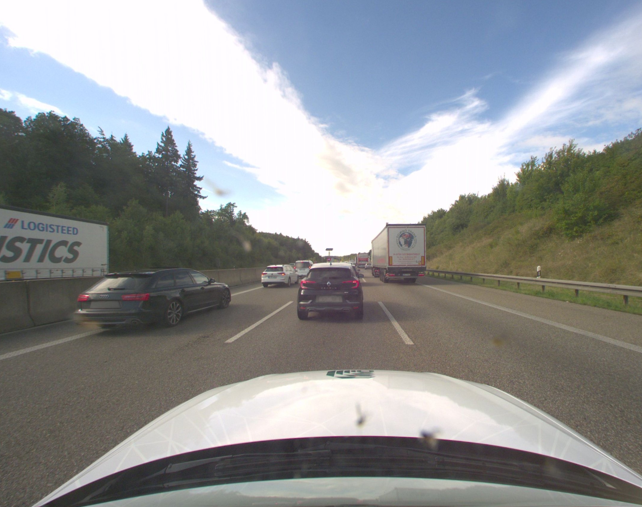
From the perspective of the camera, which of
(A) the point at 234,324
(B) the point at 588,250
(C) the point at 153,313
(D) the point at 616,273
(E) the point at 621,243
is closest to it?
(C) the point at 153,313

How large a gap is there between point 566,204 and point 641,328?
62.8 feet

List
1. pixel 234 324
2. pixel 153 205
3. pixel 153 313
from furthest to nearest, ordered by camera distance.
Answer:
1. pixel 153 205
2. pixel 234 324
3. pixel 153 313

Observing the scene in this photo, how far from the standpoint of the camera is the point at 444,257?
42.0m

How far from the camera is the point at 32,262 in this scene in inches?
577

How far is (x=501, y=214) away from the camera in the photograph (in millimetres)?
40827

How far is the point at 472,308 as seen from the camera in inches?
350

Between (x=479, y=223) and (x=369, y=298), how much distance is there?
39454 millimetres

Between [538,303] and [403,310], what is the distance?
5126 mm

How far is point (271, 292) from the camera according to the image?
15.8 m

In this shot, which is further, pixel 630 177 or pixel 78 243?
pixel 630 177

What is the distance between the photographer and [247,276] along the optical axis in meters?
23.5

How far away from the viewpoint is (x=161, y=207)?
7863 centimetres

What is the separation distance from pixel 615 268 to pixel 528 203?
2712cm

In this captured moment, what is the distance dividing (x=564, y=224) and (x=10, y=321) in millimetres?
27444

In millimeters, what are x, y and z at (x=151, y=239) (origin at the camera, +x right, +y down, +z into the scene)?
(-26870, -2084, 49160)

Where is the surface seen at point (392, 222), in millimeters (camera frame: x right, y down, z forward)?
(4694, -1982, 18504)

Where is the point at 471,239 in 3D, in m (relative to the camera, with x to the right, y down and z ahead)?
(21.47, -2.01, 39.36)

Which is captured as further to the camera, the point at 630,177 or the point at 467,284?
the point at 630,177

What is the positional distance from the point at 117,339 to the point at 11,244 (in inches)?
471

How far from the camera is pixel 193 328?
283 inches

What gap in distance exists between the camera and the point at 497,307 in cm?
890

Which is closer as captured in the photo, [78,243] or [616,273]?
[616,273]
